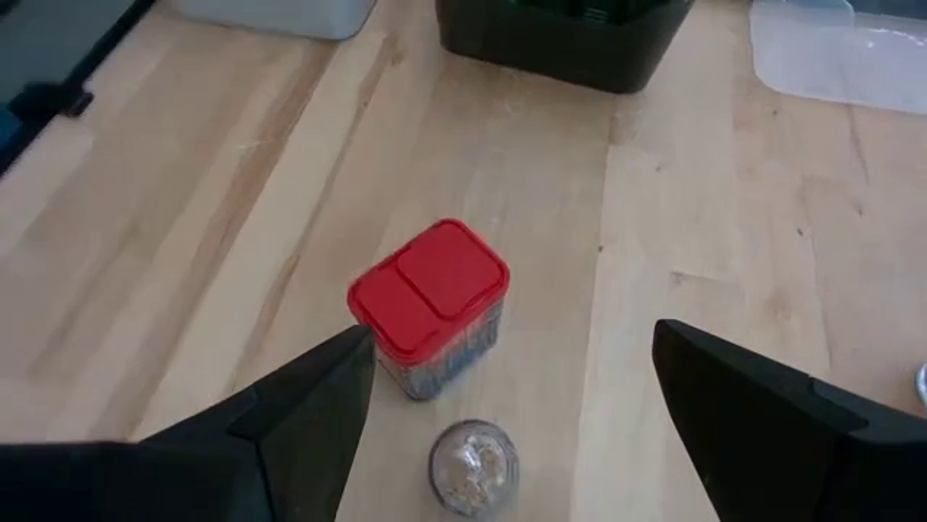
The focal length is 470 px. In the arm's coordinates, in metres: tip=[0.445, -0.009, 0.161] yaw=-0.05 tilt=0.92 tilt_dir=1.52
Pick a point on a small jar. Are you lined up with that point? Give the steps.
Small jar: pixel (474, 467)
Where the gripper would land if lowered straight down: (489, 437)
Error right in the picture ≈ -0.006 m
Error up in the picture ≈ -0.012 m
Picture right, in the arm's axes = (cos(yaw), sin(yaw)) = (cos(-0.05), sin(-0.05)) = (0.999, -0.050)
Picture up, in the arm's axes = (-sin(yaw), cos(yaw)) = (0.050, 0.999)
Move = error right × picture right + error up × picture up = -0.006 × (0.999, -0.050) + (-0.012) × (0.050, 0.999) = (-0.007, -0.012) m
Goal = tip + move = (0.445, -0.009) + (-0.007, -0.012) = (0.438, -0.021) m
Length of the move = √((-0.007)² + (-0.012)²) = 0.014 m
Lined up (within 0.02 m)? 0.014 < 0.02, so yes
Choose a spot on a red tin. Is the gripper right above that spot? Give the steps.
Red tin: pixel (429, 306)
Where the gripper would land if lowered straight down: (489, 437)
Error right in the picture ≈ -0.025 m
Error up in the picture ≈ 0.048 m
Picture right, in the arm's axes = (cos(yaw), sin(yaw)) = (cos(-0.05), sin(-0.05)) = (0.999, -0.050)
Picture up, in the arm's axes = (-sin(yaw), cos(yaw)) = (0.050, 0.999)
Move = error right × picture right + error up × picture up = -0.025 × (0.999, -0.050) + 0.048 × (0.050, 0.999) = (-0.023, 0.049) m
Goal = tip + move = (0.445, -0.009) + (-0.023, 0.049) = (0.422, 0.040) m
Length of the move = √((-0.023)² + 0.049²) = 0.054 m
Lined up (within 0.02 m)? 0.054 ≥ 0.02, so no
